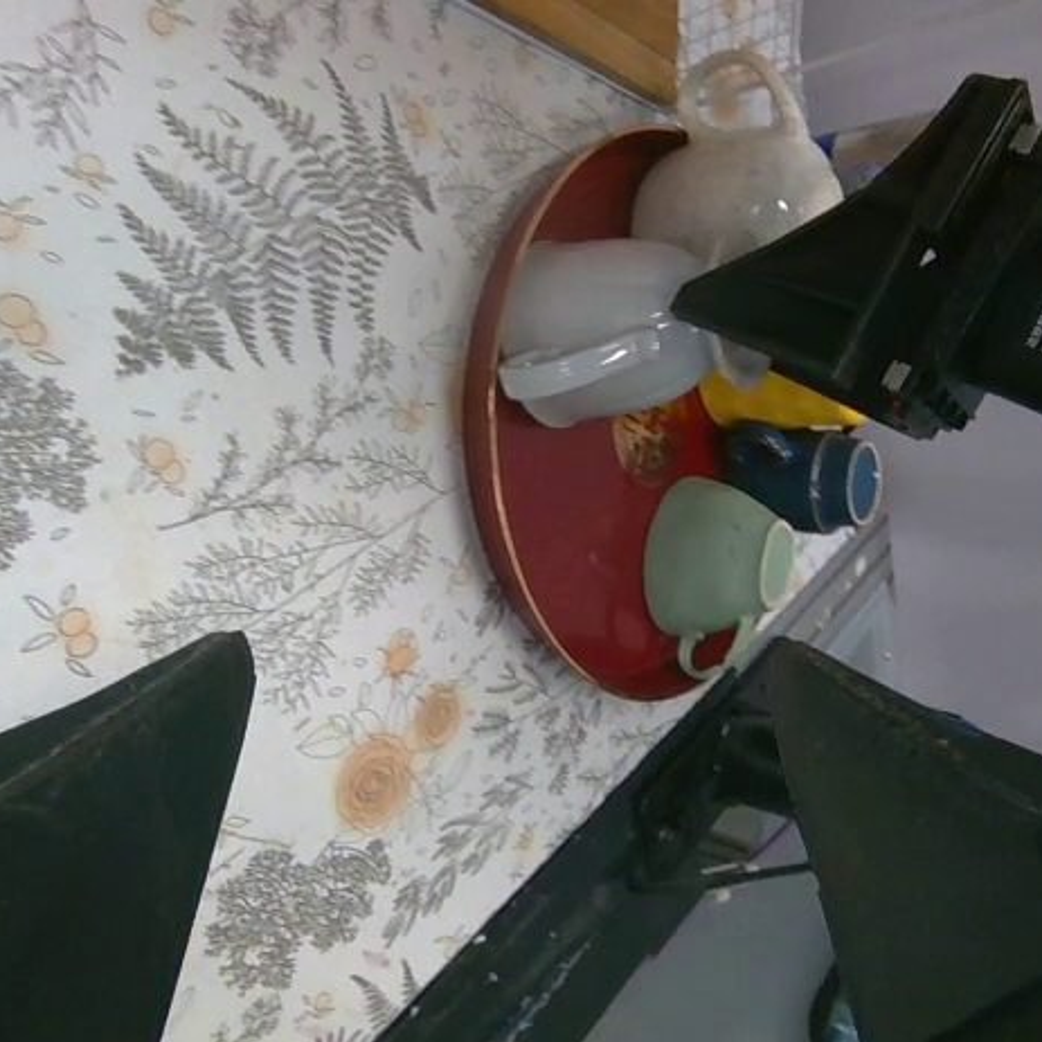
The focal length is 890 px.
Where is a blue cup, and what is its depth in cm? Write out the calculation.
Position in the image: (820, 478)
Edges: (723, 468), (881, 490)
Span in the image = √((881 − 723)² + (490 − 468)²) = 160 px
Real span ≈ 9.5 cm
Distance = focal length × real span / span in the image = 890 × 9.5 / 160 = 52.8 cm
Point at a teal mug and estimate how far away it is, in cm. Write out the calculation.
Position in the image: (721, 550)
Edges: (677, 638), (749, 495)
Span in the image = √((749 − 677)² + (638 − 495)²) = 160 px
Real span ≈ 9.0 cm
Distance = focal length × real span / span in the image = 890 × 9.0 / 160 = 50.1 cm
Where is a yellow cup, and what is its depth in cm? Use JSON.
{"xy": [782, 403], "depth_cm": 50.1}
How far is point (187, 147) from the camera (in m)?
0.292
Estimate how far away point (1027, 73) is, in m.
0.551
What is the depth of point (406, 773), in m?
0.386
